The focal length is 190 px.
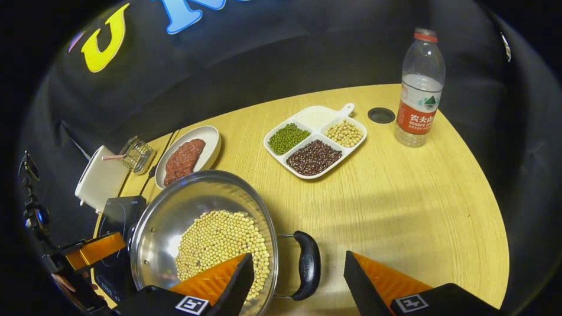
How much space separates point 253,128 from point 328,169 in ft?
0.81

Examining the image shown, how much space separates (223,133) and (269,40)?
0.971 ft

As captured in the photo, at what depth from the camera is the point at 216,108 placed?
55.4cm

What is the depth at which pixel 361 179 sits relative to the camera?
0.835 ft

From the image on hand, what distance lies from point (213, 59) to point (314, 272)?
0.55m

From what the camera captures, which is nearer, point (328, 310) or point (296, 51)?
point (328, 310)

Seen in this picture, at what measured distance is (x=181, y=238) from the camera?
282 mm

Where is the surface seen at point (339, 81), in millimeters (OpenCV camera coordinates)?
(149, -236, 450)

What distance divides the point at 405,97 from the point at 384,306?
274 millimetres

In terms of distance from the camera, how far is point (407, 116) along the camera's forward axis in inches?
9.00

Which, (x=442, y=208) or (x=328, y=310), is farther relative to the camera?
(x=442, y=208)

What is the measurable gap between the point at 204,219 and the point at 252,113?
33.4 centimetres

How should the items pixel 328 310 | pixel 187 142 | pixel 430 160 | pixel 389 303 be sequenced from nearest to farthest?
pixel 389 303 < pixel 328 310 < pixel 430 160 < pixel 187 142

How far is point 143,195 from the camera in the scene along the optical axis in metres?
0.43

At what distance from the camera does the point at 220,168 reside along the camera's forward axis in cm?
38.3

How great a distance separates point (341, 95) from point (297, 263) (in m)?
0.43

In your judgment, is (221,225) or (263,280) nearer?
(263,280)

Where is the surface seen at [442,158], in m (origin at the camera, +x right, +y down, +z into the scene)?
(0.259, -0.009, 0.224)

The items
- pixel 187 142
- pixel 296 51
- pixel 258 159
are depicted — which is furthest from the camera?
pixel 187 142

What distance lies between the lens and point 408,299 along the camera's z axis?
0.159 ft

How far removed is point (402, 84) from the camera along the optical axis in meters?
0.21

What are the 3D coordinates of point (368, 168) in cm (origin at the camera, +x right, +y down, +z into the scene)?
(13.1, 1.5, 26.3)

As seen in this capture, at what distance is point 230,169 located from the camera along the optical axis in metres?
0.37
